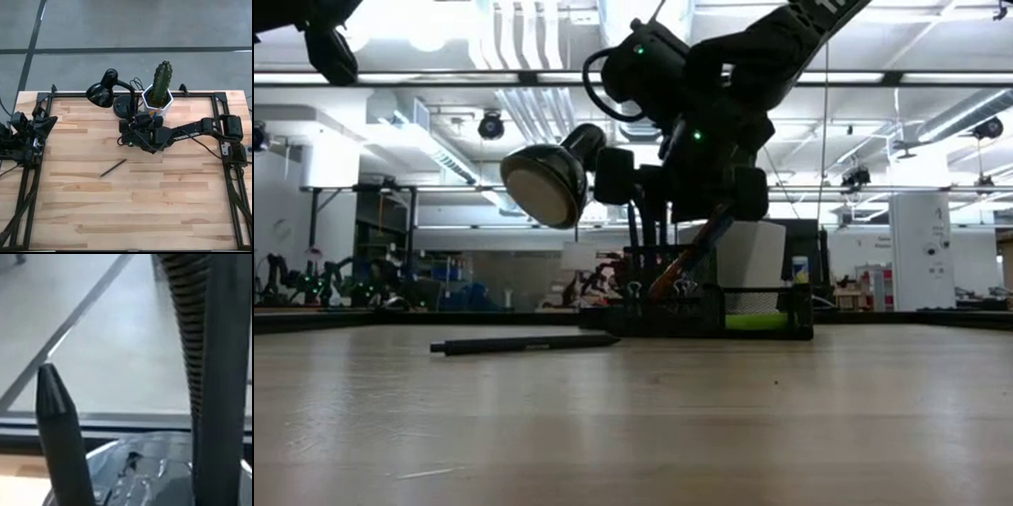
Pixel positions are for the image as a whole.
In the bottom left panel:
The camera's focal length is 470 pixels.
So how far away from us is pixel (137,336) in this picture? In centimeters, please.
233.6 cm

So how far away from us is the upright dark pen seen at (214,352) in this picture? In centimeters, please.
9.3 cm

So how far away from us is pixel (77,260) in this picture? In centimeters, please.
339.6 cm

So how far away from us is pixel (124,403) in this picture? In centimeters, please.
188.0 cm

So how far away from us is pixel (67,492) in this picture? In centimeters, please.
11.7 cm

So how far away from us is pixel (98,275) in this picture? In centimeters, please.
310.0 cm

